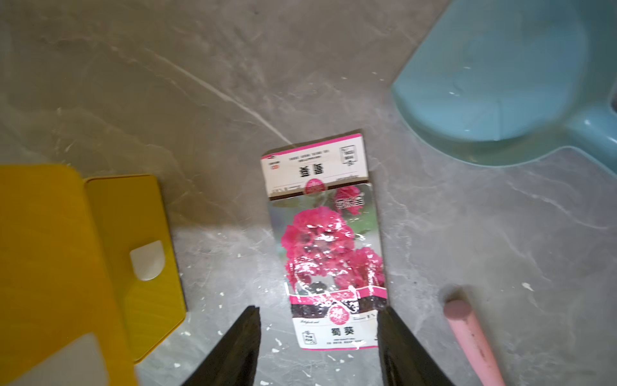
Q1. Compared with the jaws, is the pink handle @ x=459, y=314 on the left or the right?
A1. Right

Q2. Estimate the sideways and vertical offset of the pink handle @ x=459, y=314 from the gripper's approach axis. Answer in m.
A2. Right: 0.136 meters; down: 0.097 meters

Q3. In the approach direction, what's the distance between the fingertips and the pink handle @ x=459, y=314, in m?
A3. 0.074 meters

